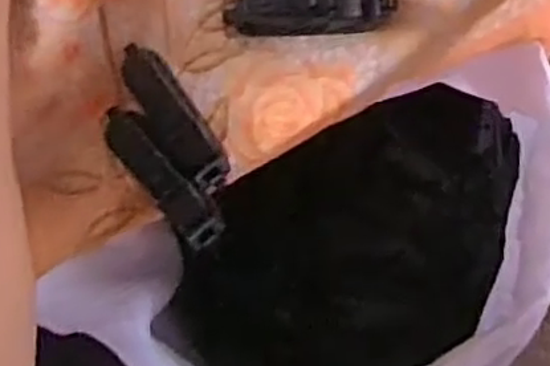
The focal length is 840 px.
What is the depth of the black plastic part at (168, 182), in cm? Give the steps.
Edge pixels: (114, 108), (215, 240)
Real span ≈ 7.1 cm
Span in pixels = √((215 − 114)² + (240 − 108)²) = 166 px
Distance from the camera = focal length × real span / span in pixels = 840 × 7.1 / 166 = 35.9 cm
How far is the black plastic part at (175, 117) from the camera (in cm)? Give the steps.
Edge pixels: (125, 48), (218, 187)
Real span ≈ 7.2 cm
Span in pixels = √((218 − 125)² + (187 − 48)²) = 167 px
Distance from the camera = focal length × real span / span in pixels = 840 × 7.2 / 167 = 36.2 cm
